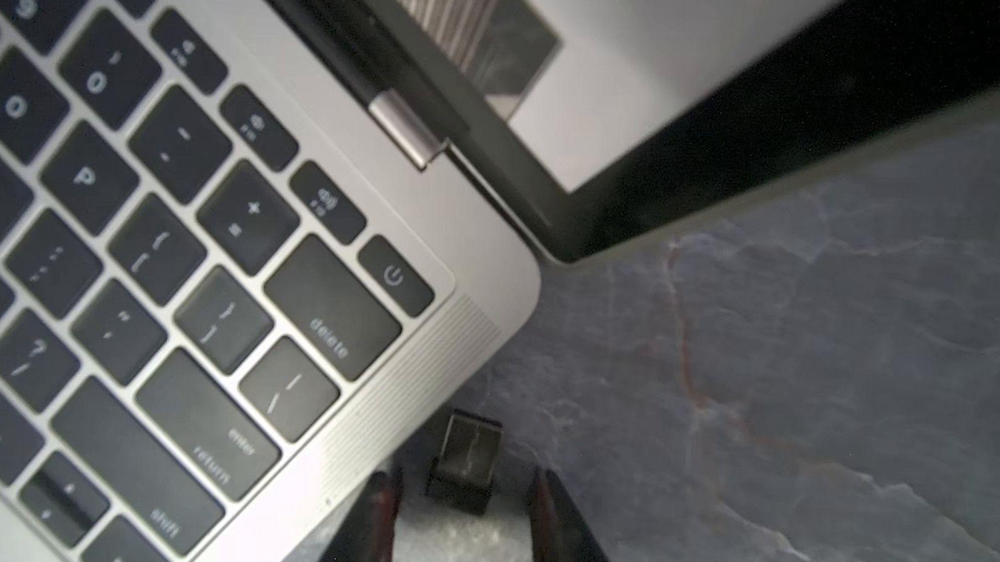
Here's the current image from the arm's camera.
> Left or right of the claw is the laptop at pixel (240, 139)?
Going by the photo, left.
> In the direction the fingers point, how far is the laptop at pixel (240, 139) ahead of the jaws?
The laptop at pixel (240, 139) is 2.1cm ahead.
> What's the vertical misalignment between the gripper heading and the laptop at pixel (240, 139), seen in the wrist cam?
Around 7.1cm up, I think.
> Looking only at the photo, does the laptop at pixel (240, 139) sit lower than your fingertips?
No.
